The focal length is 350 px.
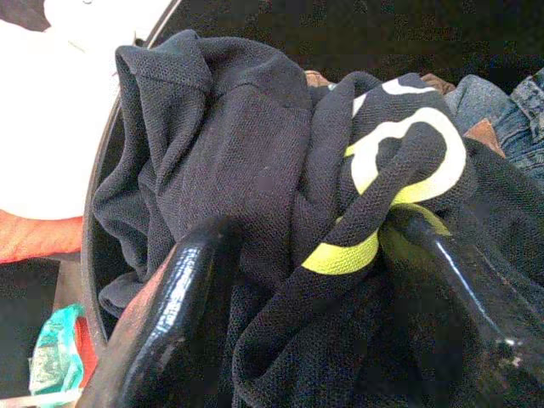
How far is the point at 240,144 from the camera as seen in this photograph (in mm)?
110

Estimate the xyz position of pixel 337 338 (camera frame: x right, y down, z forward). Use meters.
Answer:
(0.018, 0.037, 0.093)

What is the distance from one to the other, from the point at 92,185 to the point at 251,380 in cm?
16.0

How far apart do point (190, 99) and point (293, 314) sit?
0.262 feet

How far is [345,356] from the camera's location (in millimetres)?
91

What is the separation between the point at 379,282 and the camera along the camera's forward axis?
9.9 cm

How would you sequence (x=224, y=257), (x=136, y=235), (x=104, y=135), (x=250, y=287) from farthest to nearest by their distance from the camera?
(x=104, y=135) → (x=136, y=235) → (x=250, y=287) → (x=224, y=257)

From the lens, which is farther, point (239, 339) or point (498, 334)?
point (239, 339)

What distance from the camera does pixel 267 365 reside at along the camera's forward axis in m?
0.09

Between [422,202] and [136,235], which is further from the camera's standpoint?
[136,235]

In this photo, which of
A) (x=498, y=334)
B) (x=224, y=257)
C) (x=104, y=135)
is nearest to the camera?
(x=498, y=334)

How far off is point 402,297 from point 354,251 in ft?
0.06

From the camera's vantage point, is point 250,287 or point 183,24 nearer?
point 250,287

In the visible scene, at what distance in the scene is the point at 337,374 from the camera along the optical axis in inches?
3.49

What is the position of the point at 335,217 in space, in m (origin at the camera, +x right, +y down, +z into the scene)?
(0.018, 0.005, 0.098)

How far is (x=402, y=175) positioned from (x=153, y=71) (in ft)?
0.28

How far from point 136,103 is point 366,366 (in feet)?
0.38

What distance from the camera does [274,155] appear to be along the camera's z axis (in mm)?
111

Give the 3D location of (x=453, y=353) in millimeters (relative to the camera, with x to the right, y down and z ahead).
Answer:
(34, 29, 64)

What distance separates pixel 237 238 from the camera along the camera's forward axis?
9.3 cm

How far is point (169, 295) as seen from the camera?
0.201 ft

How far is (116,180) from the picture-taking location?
145 millimetres

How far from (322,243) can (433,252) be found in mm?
28
